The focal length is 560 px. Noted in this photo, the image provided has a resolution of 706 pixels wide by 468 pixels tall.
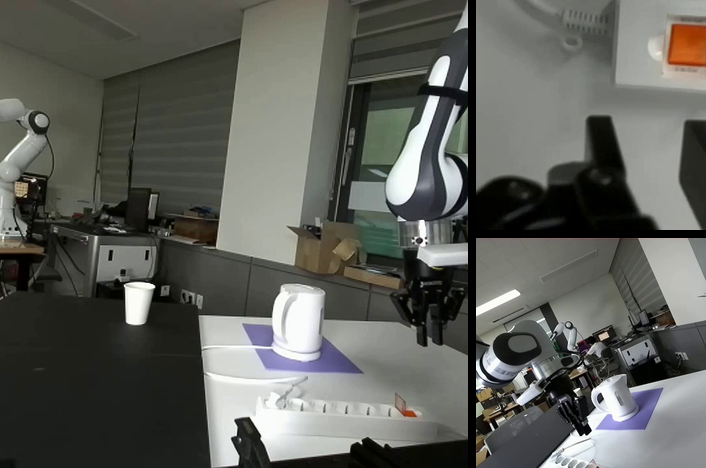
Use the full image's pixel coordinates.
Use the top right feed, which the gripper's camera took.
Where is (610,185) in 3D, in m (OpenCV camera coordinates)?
(0.004, 0.016, 0.126)

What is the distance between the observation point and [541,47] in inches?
13.46

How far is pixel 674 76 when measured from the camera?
0.309 metres

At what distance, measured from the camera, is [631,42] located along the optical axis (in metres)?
0.302

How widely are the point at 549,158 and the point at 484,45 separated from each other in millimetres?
84

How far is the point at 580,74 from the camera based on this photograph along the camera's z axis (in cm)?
34.6

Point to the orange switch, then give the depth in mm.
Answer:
(691,44), 303 mm

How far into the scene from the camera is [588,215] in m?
0.112

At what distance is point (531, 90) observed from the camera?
352 mm

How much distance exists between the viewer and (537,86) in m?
0.351

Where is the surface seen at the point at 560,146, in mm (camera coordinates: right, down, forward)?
(-20, 20, 363)

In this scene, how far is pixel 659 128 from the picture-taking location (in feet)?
1.158
